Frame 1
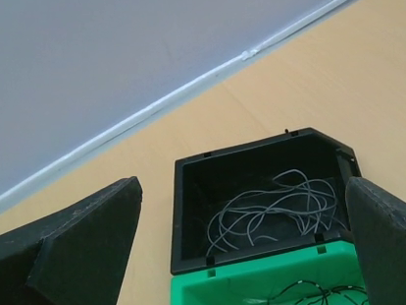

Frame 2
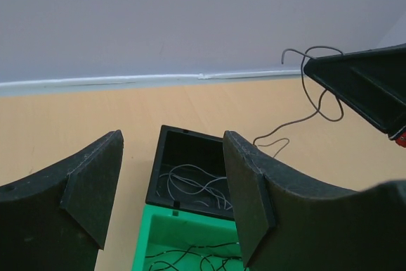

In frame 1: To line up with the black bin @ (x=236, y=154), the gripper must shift left.
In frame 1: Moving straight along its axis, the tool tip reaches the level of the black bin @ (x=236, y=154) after 15 centimetres.
